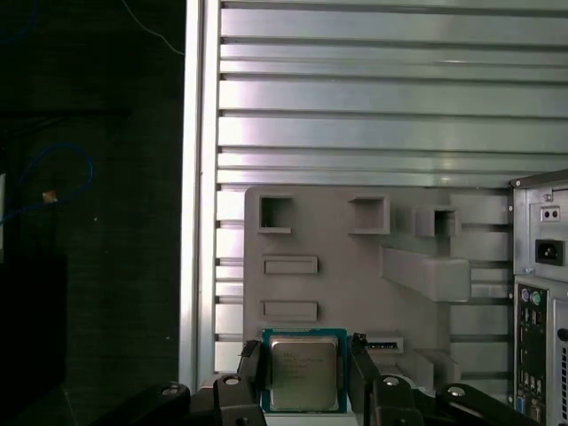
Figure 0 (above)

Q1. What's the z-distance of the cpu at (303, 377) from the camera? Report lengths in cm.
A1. 14.9

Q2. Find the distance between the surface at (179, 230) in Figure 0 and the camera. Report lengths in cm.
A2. 121.5

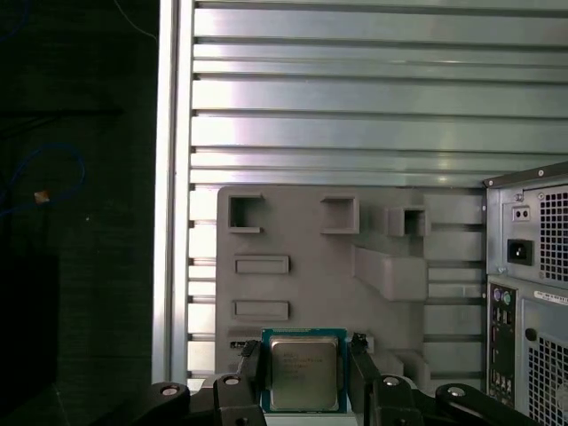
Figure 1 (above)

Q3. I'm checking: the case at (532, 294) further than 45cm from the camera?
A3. Nope.

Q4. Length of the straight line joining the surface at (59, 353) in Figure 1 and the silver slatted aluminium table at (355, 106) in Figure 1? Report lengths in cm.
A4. 132.8

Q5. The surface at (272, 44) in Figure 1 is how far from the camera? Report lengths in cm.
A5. 38.2

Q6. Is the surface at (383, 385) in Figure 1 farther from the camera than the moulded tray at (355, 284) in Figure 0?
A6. Nope.

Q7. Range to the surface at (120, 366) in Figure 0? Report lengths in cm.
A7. 120.5

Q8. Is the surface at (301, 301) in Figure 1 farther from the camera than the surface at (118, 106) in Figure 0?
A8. Nope.

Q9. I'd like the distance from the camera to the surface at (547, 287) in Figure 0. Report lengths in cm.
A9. 32.4

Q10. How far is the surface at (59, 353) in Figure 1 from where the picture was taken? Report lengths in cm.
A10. 120.8

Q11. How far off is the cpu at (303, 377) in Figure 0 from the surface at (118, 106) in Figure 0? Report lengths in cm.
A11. 131.6

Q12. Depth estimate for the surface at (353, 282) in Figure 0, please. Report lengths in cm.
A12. 36.9

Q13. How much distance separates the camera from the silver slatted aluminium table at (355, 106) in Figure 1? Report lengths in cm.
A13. 38.1

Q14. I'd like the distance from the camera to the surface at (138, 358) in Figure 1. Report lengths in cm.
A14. 120.5

